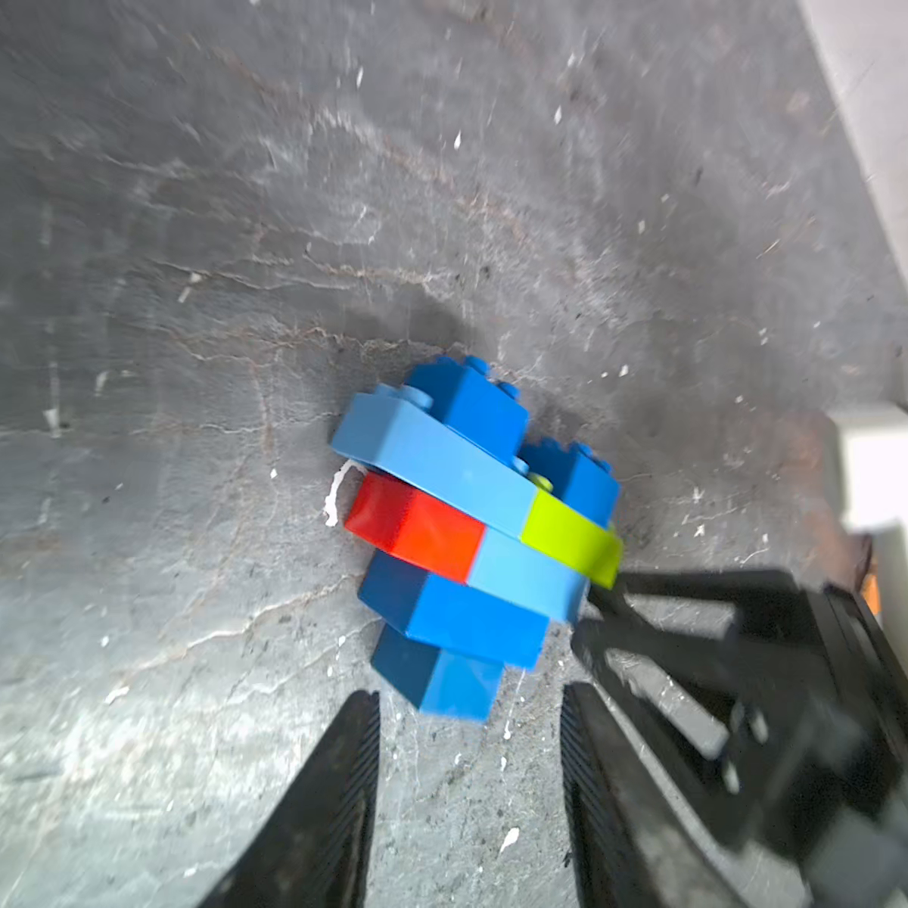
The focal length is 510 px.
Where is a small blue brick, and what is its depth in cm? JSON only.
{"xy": [439, 613], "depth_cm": 15.7}
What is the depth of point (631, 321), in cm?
25.9
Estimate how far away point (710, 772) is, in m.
0.169
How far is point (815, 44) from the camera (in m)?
0.373
